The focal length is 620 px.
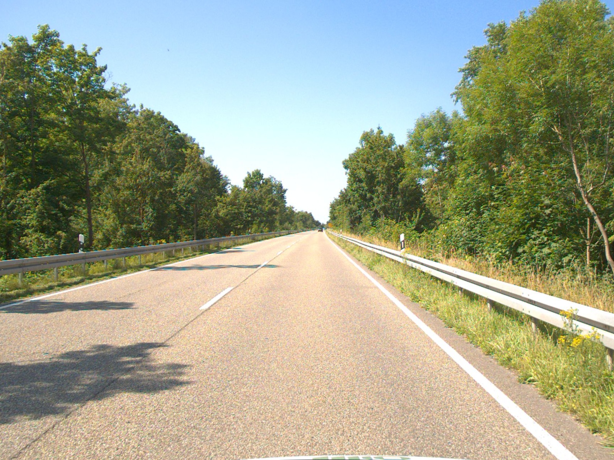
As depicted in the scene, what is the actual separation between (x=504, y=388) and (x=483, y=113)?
43.0 ft

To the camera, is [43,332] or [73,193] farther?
[73,193]

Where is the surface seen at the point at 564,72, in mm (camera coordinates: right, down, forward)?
(6951, -4064, 16481)

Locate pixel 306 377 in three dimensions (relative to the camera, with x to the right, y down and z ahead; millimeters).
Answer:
(-1, 1459, 6431)

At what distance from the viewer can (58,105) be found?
121 ft

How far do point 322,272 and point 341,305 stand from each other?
8.98 metres

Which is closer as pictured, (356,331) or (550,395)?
(550,395)

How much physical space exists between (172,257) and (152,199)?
1291 centimetres

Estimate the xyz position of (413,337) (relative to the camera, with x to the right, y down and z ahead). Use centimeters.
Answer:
(153, 146, 882)

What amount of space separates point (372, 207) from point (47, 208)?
37.7 metres

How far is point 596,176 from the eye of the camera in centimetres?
1525

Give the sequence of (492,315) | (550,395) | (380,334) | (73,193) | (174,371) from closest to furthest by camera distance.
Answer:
(550,395)
(174,371)
(492,315)
(380,334)
(73,193)

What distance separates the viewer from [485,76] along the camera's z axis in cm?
1733

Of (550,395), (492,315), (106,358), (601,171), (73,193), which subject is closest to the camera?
(550,395)

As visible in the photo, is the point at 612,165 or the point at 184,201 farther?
the point at 184,201

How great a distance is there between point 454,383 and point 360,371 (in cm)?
103

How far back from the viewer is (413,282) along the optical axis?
14801mm

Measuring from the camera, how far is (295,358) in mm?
7374

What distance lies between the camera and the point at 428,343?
8318mm

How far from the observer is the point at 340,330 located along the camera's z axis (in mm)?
9435

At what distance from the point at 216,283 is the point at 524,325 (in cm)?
1058

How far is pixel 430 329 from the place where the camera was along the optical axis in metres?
9.52

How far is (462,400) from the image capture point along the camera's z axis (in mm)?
5666
